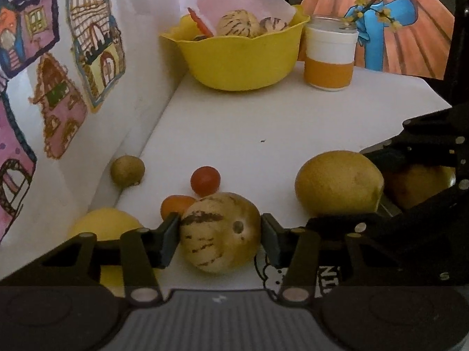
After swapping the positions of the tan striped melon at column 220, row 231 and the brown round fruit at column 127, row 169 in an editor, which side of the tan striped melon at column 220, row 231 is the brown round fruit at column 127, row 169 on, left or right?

right

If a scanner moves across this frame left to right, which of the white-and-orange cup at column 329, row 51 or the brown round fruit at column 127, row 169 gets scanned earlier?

the brown round fruit

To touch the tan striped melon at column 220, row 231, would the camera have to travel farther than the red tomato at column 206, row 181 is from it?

no

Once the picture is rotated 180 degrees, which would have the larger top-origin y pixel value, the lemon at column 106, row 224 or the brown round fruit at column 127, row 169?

the brown round fruit

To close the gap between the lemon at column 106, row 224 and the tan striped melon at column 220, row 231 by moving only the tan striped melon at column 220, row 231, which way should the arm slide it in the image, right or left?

left

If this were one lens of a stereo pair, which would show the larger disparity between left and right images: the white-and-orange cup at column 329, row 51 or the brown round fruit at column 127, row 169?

the brown round fruit

